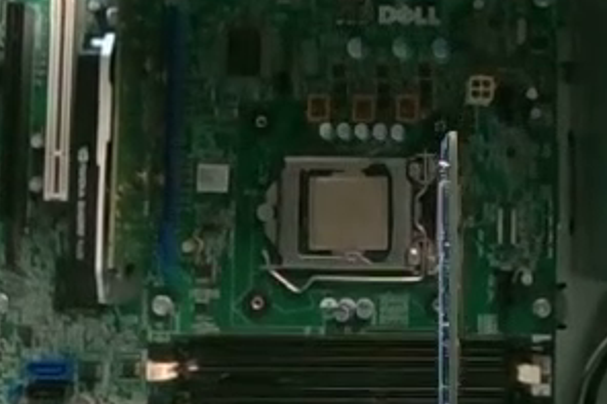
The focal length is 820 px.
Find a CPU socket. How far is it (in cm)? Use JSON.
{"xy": [335, 212], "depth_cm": 33.4}
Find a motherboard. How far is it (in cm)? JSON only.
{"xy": [212, 124], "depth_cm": 33.9}
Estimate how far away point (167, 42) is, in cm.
32.4
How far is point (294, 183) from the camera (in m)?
0.34
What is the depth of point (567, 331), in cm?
35.2
